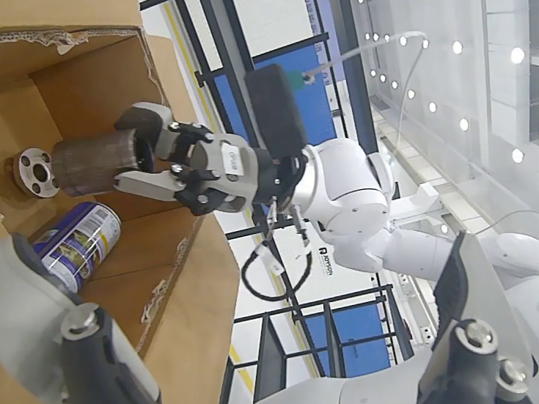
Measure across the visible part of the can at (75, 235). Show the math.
Actual size ≈ 6.1 cm
Opposite edges: (59, 219), (101, 261)
Apparent size = √((101 - 59)² + (261 - 219)²) = 59 px
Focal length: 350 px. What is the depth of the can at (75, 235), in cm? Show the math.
Depth = focal length · actual size / apparent size = 350 · 6.1 / 59 = 36.2 cm
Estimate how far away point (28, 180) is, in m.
0.36
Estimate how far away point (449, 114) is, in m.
6.07
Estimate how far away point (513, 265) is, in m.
0.57
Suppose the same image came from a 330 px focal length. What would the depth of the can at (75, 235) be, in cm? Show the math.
Depth = focal length · actual size / apparent size = 330 · 6.1 / 59 = 34.1 cm
